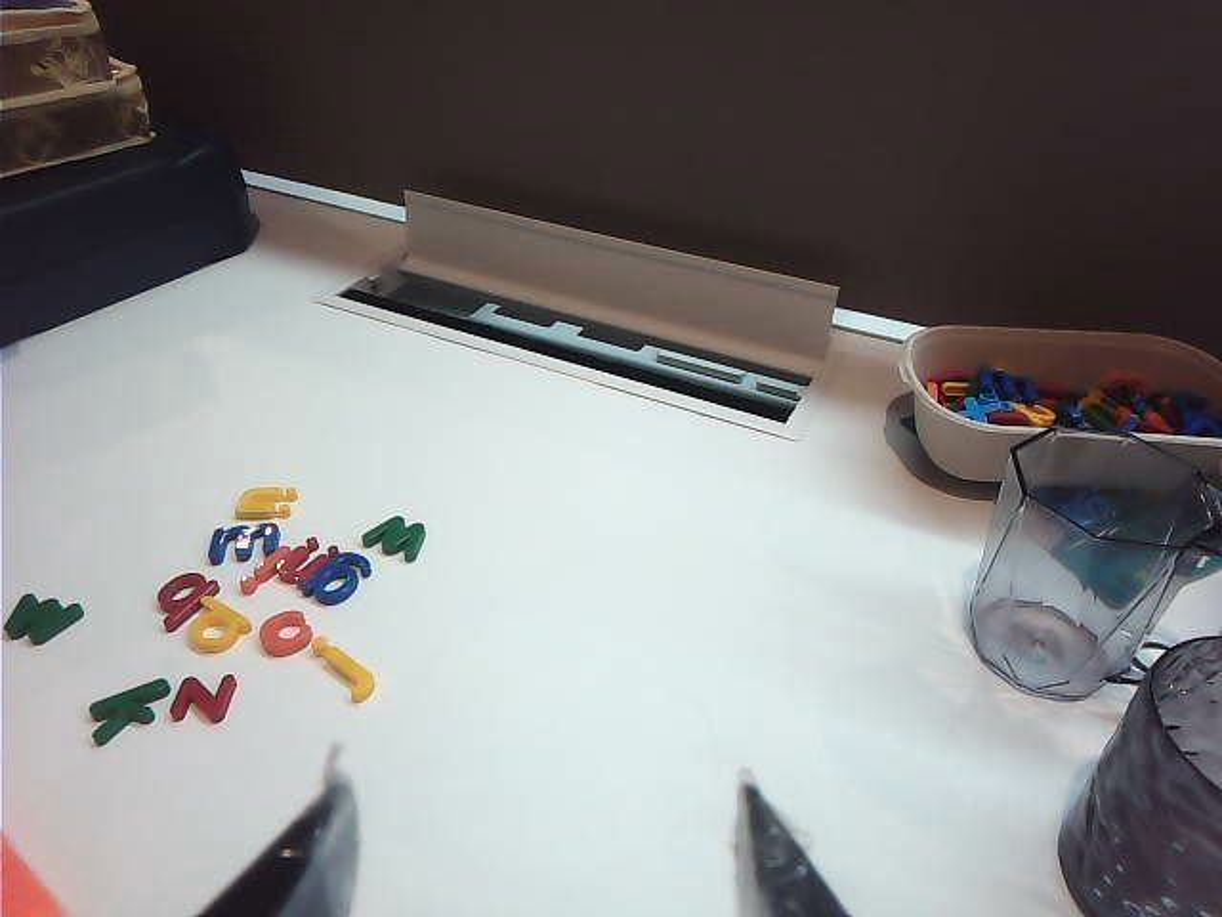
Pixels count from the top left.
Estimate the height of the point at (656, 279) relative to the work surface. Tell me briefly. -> Its height is 33mm.
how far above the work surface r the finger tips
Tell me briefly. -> The tips are 238mm up.
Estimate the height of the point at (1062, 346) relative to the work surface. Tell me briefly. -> It's 56mm up.
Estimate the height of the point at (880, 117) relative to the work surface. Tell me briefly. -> Its height is 163mm.
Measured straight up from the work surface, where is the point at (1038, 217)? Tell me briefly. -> It's 118mm up.
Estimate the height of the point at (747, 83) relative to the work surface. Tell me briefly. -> It's 171mm up.
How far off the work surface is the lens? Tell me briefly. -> It's 326mm up.
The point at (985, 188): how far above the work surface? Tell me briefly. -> It's 130mm up.
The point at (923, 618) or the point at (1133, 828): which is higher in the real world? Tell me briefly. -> It's the point at (1133, 828).
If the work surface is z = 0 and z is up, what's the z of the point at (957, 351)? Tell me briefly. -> Its height is 52mm.
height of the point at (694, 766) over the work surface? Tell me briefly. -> It's 0mm up.
